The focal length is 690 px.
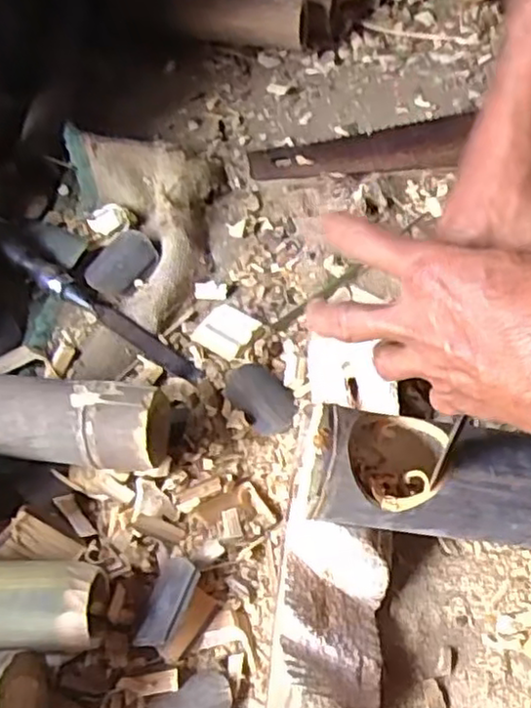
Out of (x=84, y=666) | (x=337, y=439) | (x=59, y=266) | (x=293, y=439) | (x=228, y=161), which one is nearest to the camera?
(x=337, y=439)

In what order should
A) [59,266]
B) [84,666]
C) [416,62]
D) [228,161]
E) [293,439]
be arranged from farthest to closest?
[416,62]
[228,161]
[59,266]
[293,439]
[84,666]

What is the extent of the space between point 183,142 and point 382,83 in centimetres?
21.7

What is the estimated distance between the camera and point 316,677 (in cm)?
39.8

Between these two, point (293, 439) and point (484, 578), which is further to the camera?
point (293, 439)

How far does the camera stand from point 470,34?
760mm

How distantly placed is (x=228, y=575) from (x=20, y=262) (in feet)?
1.036

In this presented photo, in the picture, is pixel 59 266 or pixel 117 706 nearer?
pixel 117 706

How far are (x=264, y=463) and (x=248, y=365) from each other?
78 millimetres

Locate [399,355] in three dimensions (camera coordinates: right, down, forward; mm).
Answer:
(70, 1, 354)

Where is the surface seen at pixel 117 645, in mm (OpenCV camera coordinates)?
(-99, 194, 448)

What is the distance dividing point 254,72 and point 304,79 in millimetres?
51

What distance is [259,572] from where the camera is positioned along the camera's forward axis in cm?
47.3

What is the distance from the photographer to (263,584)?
46.9 centimetres

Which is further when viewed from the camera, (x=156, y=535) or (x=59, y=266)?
(x=59, y=266)

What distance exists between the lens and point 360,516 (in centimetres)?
40.6

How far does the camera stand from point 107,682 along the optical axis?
43.3 cm

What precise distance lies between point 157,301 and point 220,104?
0.823ft

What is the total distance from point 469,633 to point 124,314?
1.196ft

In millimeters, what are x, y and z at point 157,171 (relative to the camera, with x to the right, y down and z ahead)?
(-94, -160, 652)

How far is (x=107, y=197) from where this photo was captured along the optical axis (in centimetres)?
66.1

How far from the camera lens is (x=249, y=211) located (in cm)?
65.1

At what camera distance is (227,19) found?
734 millimetres
